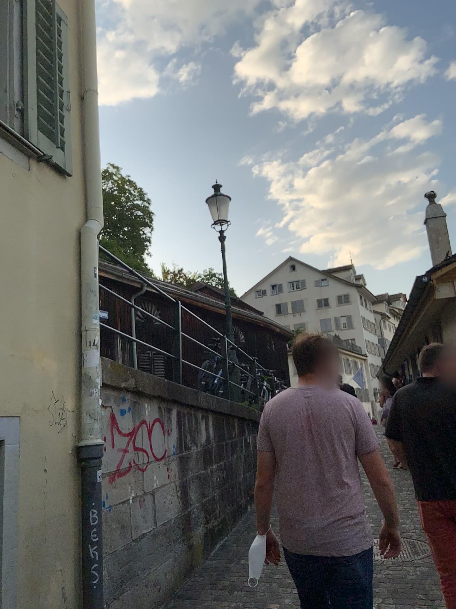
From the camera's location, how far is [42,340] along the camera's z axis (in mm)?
2771

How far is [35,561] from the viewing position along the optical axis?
250 cm

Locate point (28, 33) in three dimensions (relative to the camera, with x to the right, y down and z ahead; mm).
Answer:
(-1172, -1573, 2984)

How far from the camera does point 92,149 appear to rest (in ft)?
11.9

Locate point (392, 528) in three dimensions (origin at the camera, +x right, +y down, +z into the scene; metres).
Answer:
(0.71, 0.98, 2.23)

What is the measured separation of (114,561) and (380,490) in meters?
1.95

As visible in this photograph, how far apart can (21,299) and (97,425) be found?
0.93 metres

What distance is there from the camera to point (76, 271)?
3154 millimetres

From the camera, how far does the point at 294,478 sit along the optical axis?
2.19m

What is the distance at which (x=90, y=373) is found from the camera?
3.09 metres

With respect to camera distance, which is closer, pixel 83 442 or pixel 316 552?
pixel 316 552

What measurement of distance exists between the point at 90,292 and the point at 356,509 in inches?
77.6

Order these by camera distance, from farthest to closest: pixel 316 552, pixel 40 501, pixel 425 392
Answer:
pixel 425 392, pixel 40 501, pixel 316 552

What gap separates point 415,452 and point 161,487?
85.4 inches

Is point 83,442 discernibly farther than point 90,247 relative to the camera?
No

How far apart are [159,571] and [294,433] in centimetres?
241

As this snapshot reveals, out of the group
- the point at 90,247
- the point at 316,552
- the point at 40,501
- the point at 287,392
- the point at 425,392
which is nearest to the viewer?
the point at 316,552

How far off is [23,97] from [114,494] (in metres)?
2.50

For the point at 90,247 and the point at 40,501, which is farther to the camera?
the point at 90,247

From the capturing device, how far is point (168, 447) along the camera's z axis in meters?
4.49

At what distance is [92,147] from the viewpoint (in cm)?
363

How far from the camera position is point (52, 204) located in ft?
9.93

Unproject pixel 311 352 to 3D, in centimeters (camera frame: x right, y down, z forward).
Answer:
(39, 23, 242)
